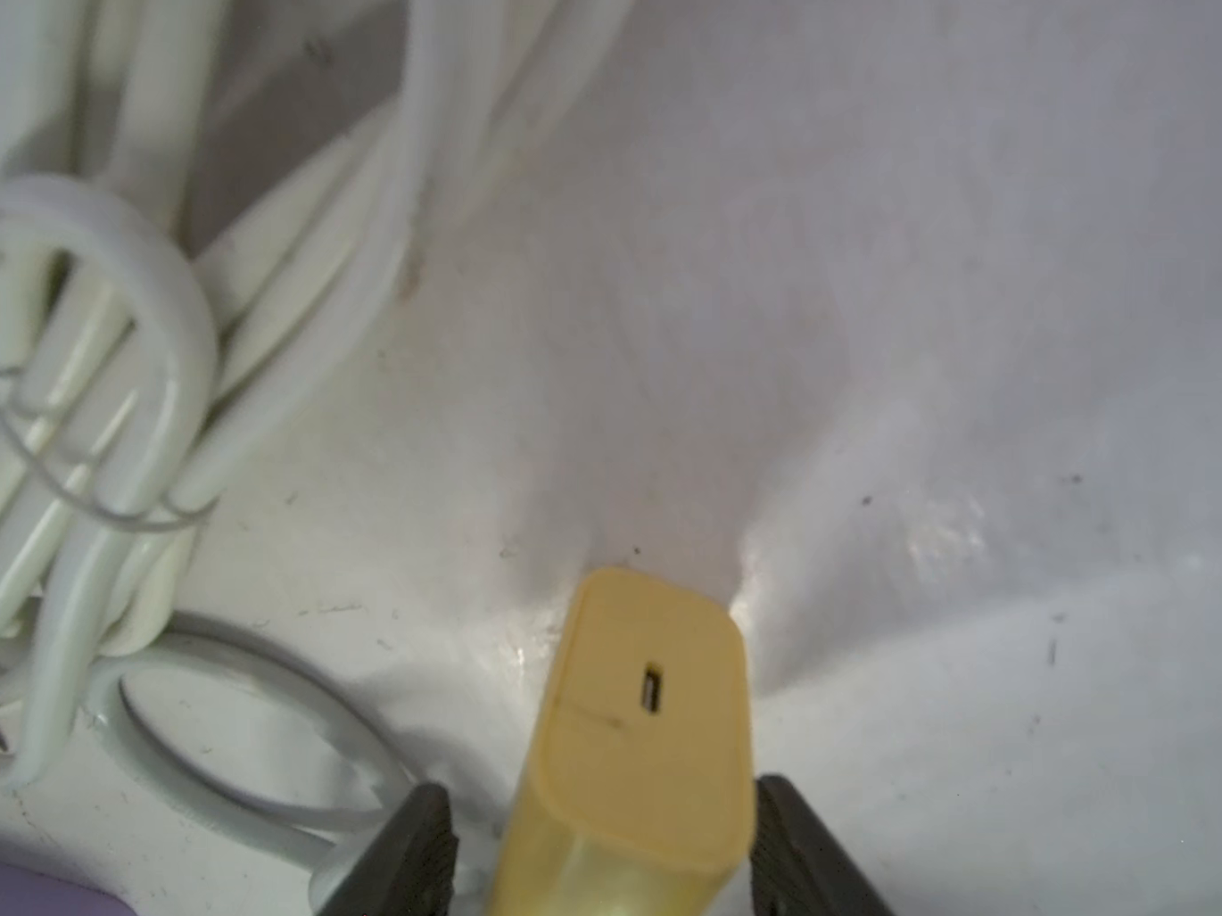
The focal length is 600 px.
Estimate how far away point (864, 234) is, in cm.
7.0
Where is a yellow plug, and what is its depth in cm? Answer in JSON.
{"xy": [632, 815], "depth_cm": 6.6}
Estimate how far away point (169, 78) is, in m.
0.061
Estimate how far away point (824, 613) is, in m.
0.096
